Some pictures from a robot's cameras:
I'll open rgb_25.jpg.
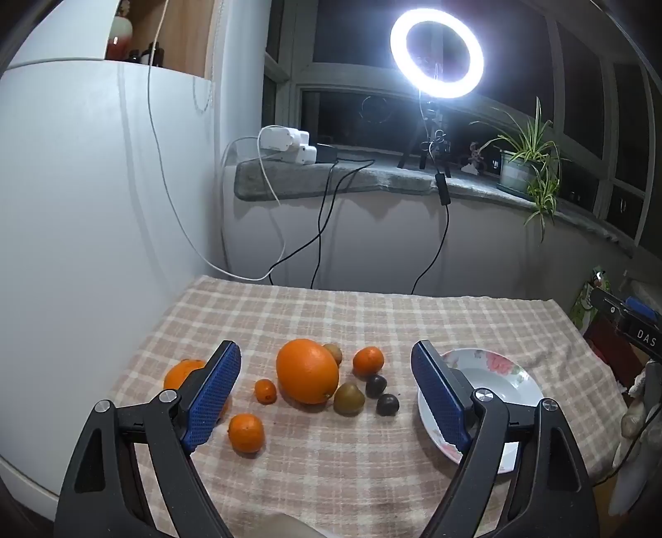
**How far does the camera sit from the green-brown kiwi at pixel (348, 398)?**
9.5 inches or so.

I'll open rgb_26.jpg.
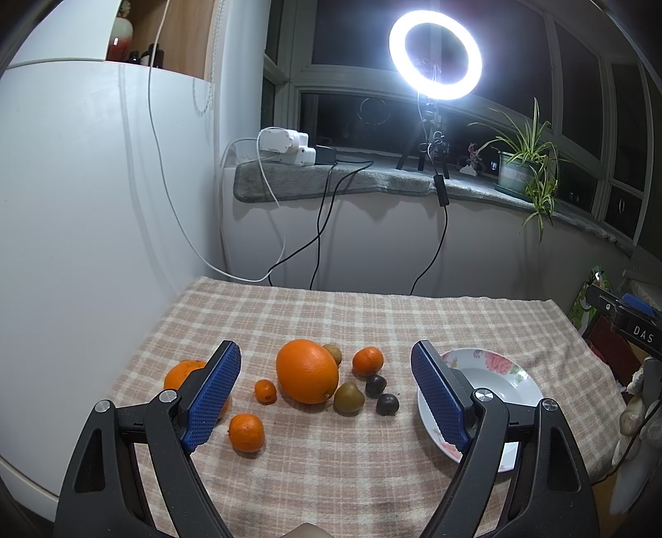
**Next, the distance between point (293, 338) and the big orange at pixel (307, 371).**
~4.4 inches

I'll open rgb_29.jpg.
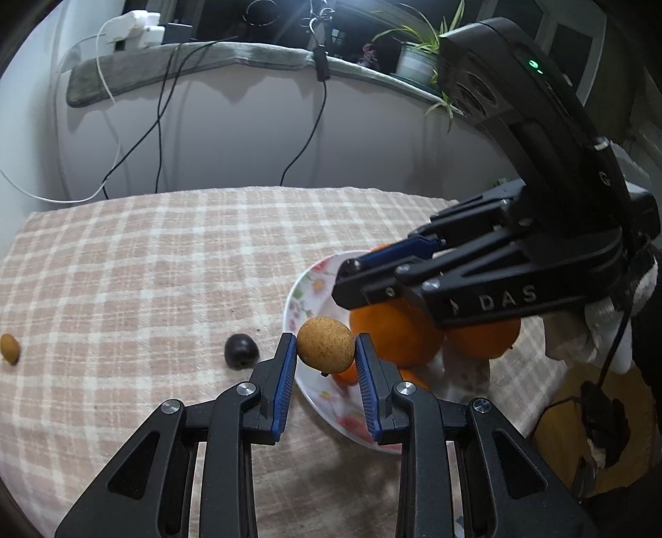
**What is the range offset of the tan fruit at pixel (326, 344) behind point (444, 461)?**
About 2.6 inches.

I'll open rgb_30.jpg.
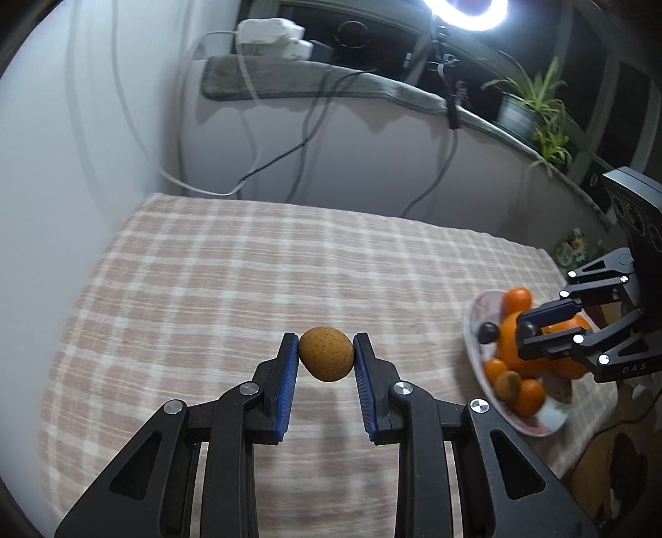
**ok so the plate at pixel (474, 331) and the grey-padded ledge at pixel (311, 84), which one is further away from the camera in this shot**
the grey-padded ledge

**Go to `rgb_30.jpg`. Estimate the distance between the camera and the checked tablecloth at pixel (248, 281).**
About 9.1 inches from the camera.

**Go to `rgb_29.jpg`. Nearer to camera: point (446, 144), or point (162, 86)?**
Point (162, 86) is in front.

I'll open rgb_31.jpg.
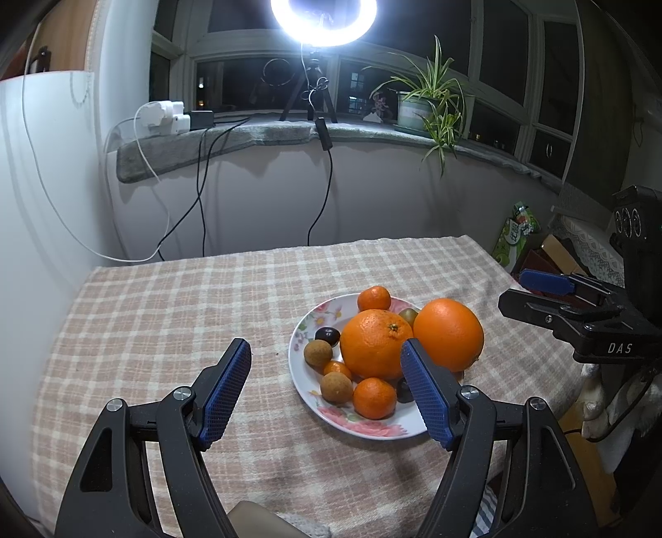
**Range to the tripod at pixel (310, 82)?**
Approximately 17.8 inches.

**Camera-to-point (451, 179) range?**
That's 23.7 inches.

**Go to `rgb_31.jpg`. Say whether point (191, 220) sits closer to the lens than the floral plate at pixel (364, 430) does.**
No

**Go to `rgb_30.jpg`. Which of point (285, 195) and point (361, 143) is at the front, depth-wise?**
Closer: point (361, 143)

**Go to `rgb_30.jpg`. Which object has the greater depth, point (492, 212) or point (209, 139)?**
Point (492, 212) is more distant.

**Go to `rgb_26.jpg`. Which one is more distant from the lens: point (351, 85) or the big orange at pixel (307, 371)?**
That's point (351, 85).

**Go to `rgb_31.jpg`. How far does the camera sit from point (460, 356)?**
Point (460, 356) sits about 7.6 inches away.

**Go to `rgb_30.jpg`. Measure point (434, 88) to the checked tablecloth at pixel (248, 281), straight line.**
Best guess: 18.9 inches.

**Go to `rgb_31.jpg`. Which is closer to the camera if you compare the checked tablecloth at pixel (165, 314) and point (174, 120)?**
The checked tablecloth at pixel (165, 314) is closest.

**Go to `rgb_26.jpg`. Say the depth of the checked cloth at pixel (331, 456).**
The depth is 8.0 inches.

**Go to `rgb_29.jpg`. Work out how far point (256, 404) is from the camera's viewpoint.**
2.9 inches from the camera.

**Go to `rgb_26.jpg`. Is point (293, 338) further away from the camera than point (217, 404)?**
Yes

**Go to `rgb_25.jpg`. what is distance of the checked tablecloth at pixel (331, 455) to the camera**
I'd say 8.0 inches.

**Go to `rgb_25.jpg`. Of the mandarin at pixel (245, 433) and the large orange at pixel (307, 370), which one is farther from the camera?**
Farther: the large orange

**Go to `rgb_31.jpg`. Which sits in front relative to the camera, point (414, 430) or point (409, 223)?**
Point (414, 430) is in front.

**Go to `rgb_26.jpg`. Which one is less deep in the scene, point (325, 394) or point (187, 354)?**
The nearer one is point (325, 394).

